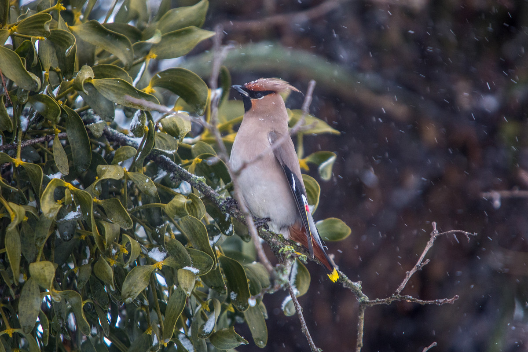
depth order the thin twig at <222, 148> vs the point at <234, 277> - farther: point at <234, 277>
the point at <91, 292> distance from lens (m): 0.610
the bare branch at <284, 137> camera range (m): 0.572
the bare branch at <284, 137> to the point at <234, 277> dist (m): 0.168
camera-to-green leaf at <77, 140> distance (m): 0.593
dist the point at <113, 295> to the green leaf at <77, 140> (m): 0.146
